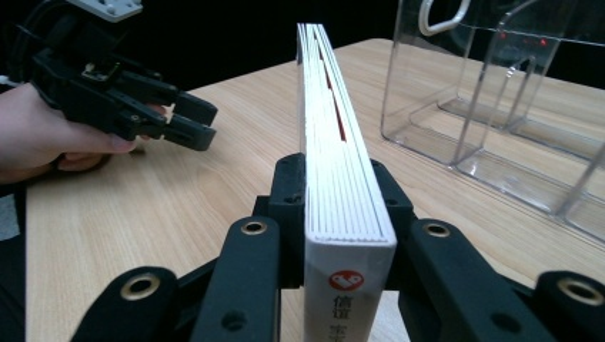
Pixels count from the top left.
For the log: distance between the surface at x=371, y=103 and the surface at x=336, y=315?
341 mm
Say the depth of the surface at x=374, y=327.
168 mm
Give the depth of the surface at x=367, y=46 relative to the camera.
586 mm
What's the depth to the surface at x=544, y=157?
280 mm
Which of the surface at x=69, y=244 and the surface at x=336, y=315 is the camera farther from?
the surface at x=69, y=244
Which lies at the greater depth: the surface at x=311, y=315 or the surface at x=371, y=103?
the surface at x=371, y=103
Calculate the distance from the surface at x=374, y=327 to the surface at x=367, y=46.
534 mm
